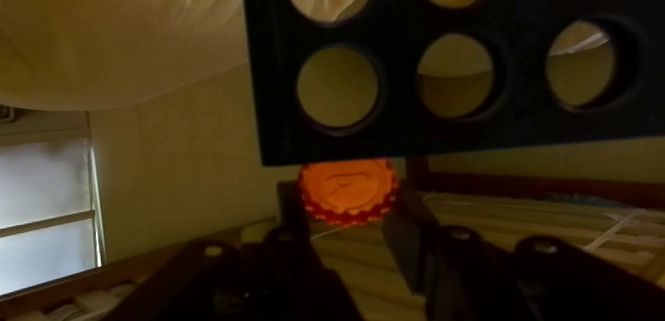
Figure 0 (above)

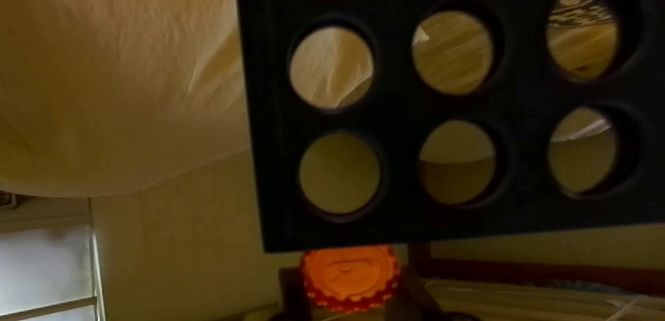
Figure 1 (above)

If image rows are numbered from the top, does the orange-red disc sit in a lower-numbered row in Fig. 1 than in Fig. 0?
No.
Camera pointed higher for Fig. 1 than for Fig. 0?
Yes.
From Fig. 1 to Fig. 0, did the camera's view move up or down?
Down.
